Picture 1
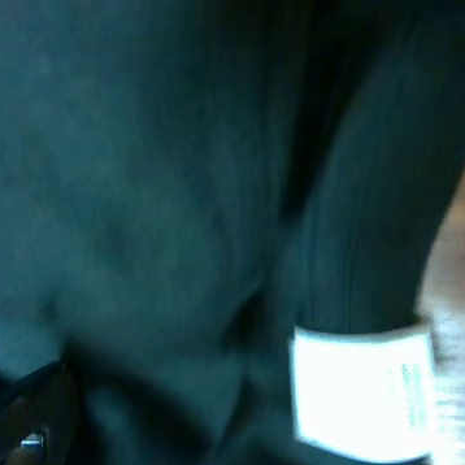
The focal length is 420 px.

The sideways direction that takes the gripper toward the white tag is right.
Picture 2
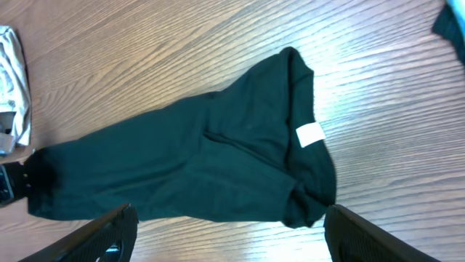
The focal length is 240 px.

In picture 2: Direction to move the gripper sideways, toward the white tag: right.
